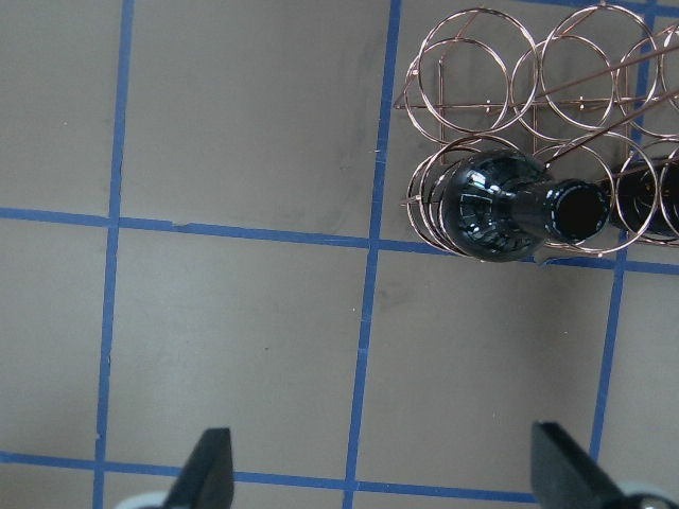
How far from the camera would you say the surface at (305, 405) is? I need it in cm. 47.6
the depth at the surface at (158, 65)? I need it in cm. 44.8
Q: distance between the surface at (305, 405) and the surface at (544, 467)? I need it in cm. 36.4
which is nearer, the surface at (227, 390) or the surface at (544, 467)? surface at (544, 467)
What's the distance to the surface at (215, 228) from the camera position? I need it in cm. 46.1
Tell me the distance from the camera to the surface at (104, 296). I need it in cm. 46.4
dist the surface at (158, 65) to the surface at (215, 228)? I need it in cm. 15.7
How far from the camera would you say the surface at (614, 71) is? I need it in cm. 44.9
